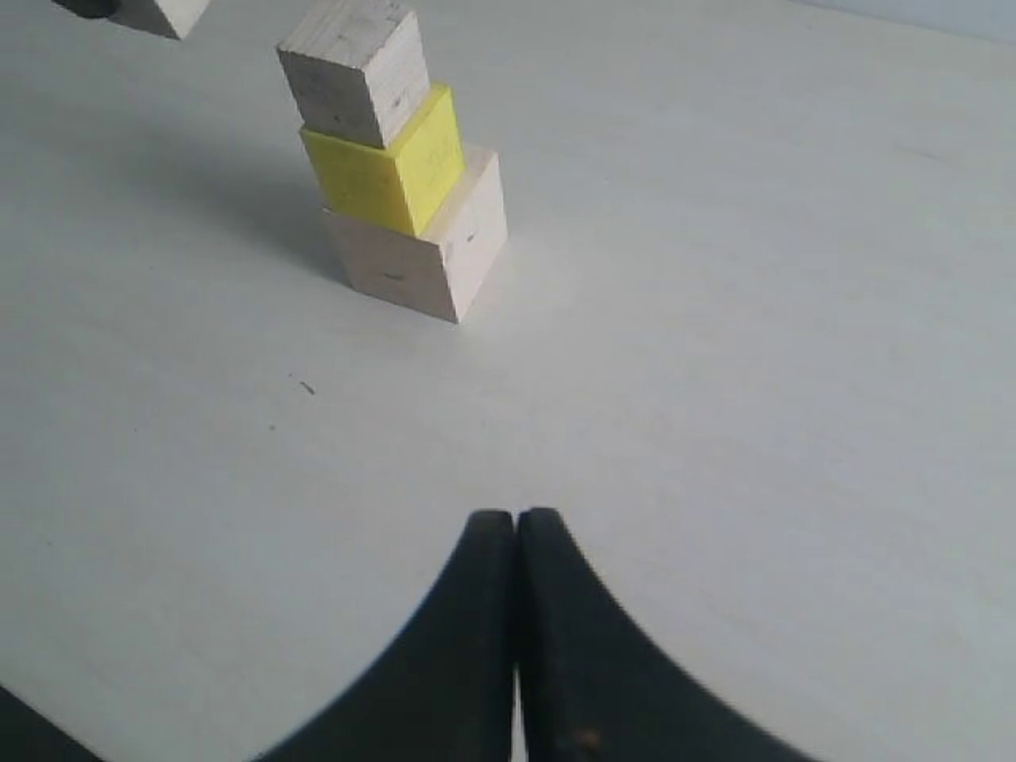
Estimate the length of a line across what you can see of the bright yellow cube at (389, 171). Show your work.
Physical size ≈ 8.2 cm
Opposite edges: (324, 193), (460, 148)
Size in the image = √((460 − 324)² + (193 − 148)²) = 143 px
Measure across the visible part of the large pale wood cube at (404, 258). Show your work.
Physical size ≈ 11.3 cm
Opposite edges: (351, 283), (504, 214)
Size in the image = √((504 − 351)² + (283 − 214)²) = 168 px
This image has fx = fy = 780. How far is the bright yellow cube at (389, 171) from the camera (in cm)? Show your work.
Distance = focal length × physical size / size in the image = 780 × 8.2 / 143 = 44.7 cm
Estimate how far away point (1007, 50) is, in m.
0.601
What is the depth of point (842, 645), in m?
0.383
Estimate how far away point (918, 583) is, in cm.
39.5
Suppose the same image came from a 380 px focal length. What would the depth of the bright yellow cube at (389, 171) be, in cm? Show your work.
Distance = focal length × physical size / size in the image = 380 × 8.2 / 143 = 21.8 cm
